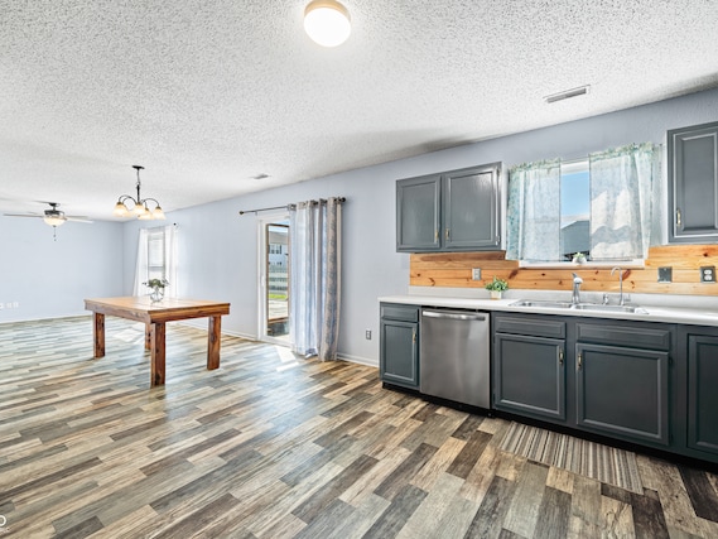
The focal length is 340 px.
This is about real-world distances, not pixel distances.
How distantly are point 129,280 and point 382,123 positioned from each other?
8.44 m

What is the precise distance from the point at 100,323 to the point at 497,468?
5039 millimetres

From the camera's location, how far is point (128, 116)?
112 inches

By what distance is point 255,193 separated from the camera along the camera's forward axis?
5545 mm

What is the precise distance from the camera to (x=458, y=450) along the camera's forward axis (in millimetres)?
2203

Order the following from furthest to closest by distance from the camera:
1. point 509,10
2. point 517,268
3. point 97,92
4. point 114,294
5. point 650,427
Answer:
point 114,294 > point 517,268 > point 97,92 > point 650,427 > point 509,10

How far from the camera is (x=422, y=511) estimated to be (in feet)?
5.42

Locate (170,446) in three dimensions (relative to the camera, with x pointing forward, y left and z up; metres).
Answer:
(2.32, 1.25, -1.18)

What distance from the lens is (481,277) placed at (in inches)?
128

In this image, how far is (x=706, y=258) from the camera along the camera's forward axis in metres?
2.25

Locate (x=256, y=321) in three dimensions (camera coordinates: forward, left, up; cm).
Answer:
(547, 161, -82)

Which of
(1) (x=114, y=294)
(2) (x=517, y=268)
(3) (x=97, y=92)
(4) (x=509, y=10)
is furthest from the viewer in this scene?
(1) (x=114, y=294)

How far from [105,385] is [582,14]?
476 centimetres

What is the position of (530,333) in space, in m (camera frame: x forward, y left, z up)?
(2.43, -1.27, -0.47)

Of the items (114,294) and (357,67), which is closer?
(357,67)

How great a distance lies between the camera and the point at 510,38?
1790 millimetres

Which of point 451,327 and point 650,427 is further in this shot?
point 451,327

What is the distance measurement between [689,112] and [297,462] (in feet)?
11.8

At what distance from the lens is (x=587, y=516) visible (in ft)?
5.15

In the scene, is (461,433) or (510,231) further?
(510,231)

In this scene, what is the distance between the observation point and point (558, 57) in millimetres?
1930

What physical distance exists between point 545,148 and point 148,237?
8066mm

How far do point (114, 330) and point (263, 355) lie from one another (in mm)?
3811
